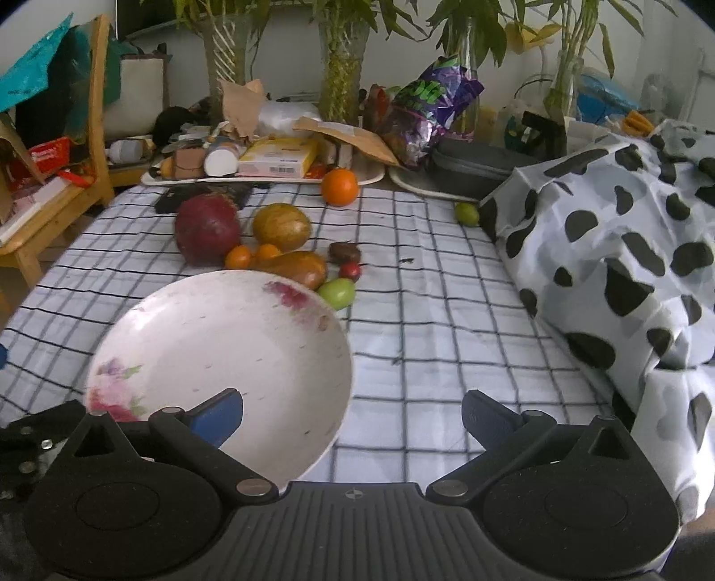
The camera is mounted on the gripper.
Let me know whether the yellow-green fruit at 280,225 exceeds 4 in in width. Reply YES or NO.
NO
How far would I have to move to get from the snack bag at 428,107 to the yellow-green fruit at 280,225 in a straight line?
12.8 in
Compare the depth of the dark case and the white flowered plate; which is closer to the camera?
The white flowered plate
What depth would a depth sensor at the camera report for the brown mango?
11.3 in
